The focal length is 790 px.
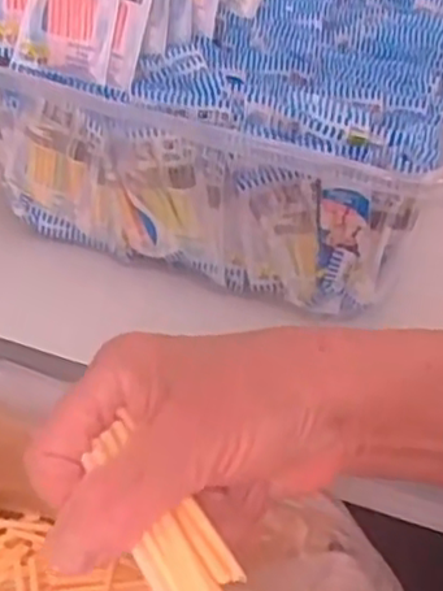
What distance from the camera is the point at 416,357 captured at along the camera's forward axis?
10.40 inches

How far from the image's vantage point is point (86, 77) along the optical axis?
1.711 ft

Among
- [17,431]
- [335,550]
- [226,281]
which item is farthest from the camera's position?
[226,281]

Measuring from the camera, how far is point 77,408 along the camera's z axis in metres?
0.258

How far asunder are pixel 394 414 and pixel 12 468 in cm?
23.2

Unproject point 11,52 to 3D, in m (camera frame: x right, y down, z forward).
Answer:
(-0.138, -0.159, 0.533)

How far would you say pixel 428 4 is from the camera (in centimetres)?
61.2

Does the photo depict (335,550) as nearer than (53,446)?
No

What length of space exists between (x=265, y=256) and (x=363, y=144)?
9.4 centimetres

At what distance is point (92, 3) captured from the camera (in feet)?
1.688

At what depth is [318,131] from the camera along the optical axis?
45.5cm

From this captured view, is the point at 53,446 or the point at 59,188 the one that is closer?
the point at 53,446

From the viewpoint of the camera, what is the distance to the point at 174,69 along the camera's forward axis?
0.540m

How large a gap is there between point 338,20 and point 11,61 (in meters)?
0.273

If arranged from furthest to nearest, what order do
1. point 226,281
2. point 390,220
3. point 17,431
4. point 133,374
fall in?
point 226,281 → point 390,220 → point 17,431 → point 133,374

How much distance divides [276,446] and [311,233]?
0.801ft

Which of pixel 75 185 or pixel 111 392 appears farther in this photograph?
pixel 75 185

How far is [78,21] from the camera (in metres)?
0.519

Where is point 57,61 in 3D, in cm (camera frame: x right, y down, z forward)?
(-10.6, -15.2, 52.8)

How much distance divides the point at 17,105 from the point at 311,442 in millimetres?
331

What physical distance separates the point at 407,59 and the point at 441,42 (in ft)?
0.101

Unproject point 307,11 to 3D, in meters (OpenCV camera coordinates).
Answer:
(0.072, -0.239, 0.671)

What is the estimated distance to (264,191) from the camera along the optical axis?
1.513ft
